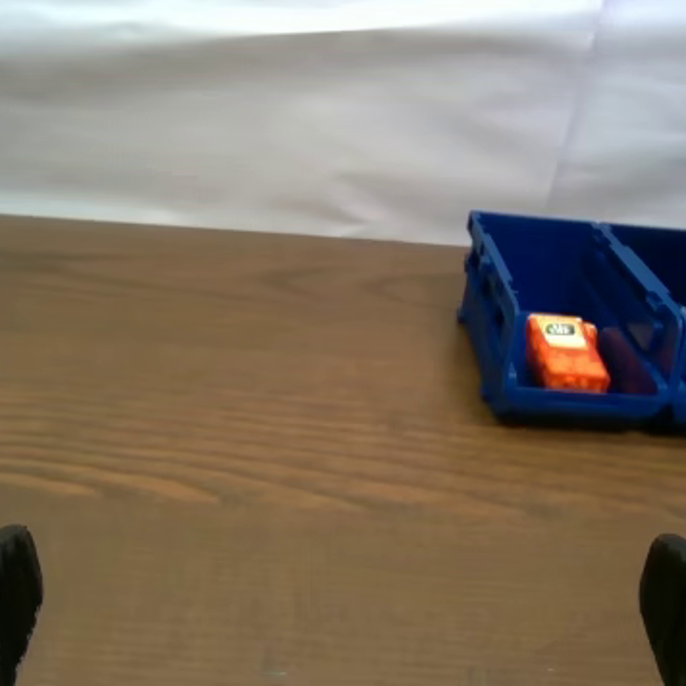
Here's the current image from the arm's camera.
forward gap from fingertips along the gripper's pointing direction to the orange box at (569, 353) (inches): 10.8
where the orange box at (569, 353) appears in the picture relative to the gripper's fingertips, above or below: above
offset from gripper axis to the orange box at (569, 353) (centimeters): 12.9 right, 10.2 down
